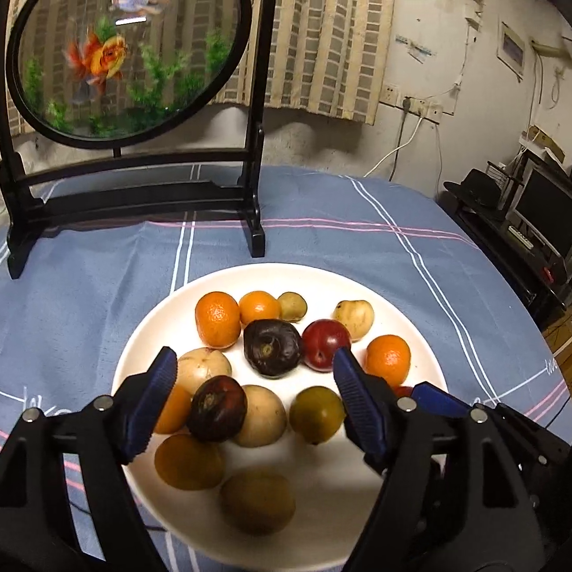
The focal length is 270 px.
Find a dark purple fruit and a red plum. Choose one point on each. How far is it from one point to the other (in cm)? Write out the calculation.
Dark purple fruit: pixel (272, 348), depth ≈ 19.1 cm
Red plum: pixel (324, 346), depth ≈ 19.1 cm
Difference across the image ≈ 3.9 cm
Depth difference = 19.1 - 19.1 = 0.0 cm
Distance = √(difference across the image² + depth difference²) = √(3.9² + 0.0²) = 3.9 cm
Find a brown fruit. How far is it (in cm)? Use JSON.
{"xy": [217, 409], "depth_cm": 13.6}
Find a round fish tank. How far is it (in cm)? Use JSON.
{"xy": [122, 66], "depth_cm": 20.2}
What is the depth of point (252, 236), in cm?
31.9
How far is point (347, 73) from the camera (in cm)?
63.6
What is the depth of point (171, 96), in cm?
24.3
